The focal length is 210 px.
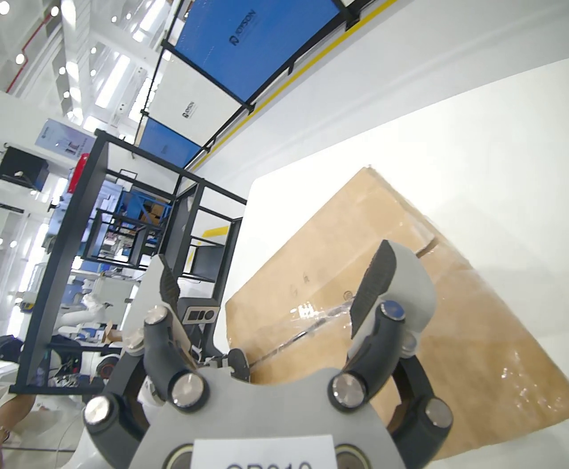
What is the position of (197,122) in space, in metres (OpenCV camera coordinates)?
(-1.085, -1.570, 2.880)

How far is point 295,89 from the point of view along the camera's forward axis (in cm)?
186.6

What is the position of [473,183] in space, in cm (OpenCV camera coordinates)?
(27.4, -7.6, 28.0)

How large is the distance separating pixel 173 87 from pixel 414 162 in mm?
3038

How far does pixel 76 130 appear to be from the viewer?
332.4 cm

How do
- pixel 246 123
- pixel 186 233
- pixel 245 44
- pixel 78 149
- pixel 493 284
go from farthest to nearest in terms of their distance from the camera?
pixel 78 149 → pixel 246 123 → pixel 245 44 → pixel 186 233 → pixel 493 284

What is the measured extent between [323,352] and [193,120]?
337.5 cm

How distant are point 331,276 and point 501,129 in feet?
1.061

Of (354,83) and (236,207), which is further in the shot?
(236,207)

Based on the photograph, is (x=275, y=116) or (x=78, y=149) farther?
(x=78, y=149)

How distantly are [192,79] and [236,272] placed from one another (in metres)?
2.608

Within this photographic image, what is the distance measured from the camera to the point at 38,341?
1.888 ft

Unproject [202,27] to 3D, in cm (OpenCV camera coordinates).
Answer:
(-66.0, -188.9, 177.3)

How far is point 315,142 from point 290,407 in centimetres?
155.9

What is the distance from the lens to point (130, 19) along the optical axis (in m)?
3.218

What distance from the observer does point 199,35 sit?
1.842 meters

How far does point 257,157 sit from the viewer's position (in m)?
2.017

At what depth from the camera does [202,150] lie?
3436 mm

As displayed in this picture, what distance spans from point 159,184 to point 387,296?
4415 mm

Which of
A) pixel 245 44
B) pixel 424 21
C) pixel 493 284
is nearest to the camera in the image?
pixel 493 284

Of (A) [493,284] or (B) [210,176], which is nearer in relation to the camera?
(A) [493,284]

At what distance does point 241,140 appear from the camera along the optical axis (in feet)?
8.050

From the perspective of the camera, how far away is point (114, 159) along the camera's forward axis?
11.348 feet
